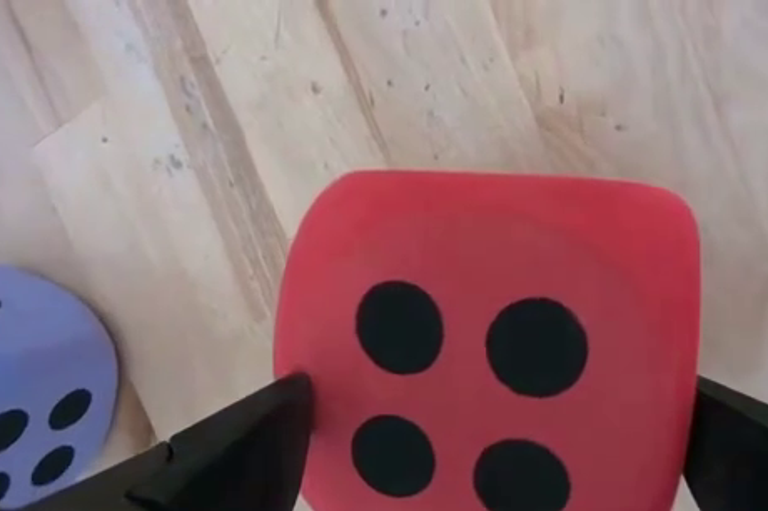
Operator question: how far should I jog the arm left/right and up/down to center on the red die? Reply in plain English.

Move 0.2 centimeters to the left and 1.2 centimeters up to align with the red die.

